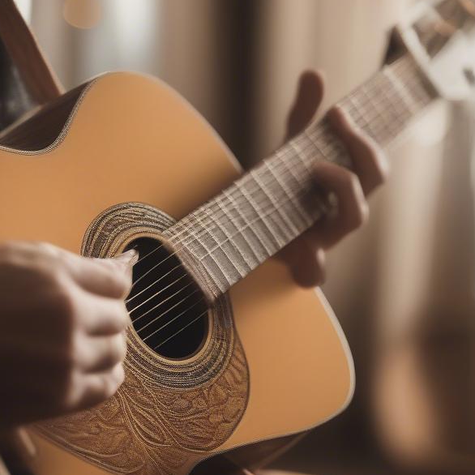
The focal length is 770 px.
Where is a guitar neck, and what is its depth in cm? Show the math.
Location: (289, 183)
Opposite edges: (190, 270), (419, 71)
Size in the image = √((419 − 190)² + (270 − 71)²) = 303 px
True size ≈ 26.9 cm
Depth = focal length × true size ÷ size in the image = 770 × 26.9 ÷ 303 = 68.4 cm
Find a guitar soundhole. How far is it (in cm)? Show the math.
Location: (165, 302)
Opposite edges: (143, 237), (185, 357)
Size in the image = √((185 − 143)² + (357 − 237)²) = 127 px
True size ≈ 9.8 cm
Depth = focal length × true size ÷ size in the image = 770 × 9.8 ÷ 127 = 59.4 cm
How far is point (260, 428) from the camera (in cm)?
58.9
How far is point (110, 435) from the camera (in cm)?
50.5
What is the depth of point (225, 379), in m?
0.592
